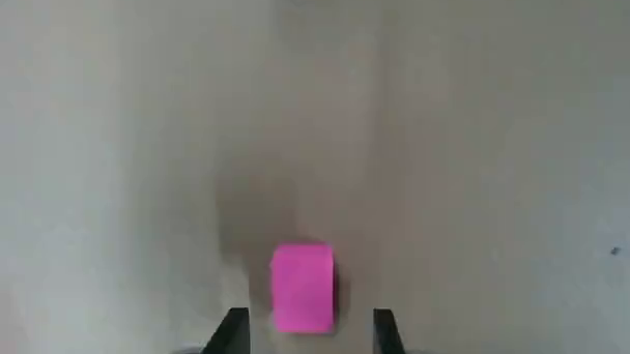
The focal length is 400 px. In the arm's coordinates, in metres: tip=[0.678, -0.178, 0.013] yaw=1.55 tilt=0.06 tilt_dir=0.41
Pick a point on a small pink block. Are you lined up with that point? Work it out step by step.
Small pink block: at (303, 268)
Where the gripper would land: (312, 324)
Error right in the image ≈ -0.002 m
Error up in the image ≈ 0.023 m
Image right, in the arm's axes = (cos(yaw), sin(yaw)) = (cos(1.55), sin(1.55)) = (0.021, 1.000)
Image up, in the arm's axes = (-sin(yaw), cos(yaw)) = (-1.000, 0.021)
Move = error right * image right + error up * image up = -0.002 * (0.021, 1.000) + 0.023 * (-1.000, 0.021) = (-0.023, -0.002) m
New position = tip + move = (0.678, -0.178) + (-0.023, -0.002) = (0.655, -0.180) m
Distance to move = sqrt((-0.023)^2 + (-0.002)^2) = 0.023 m
Lined up (within 0.02 m)? 0.023 >= 0.02, so no
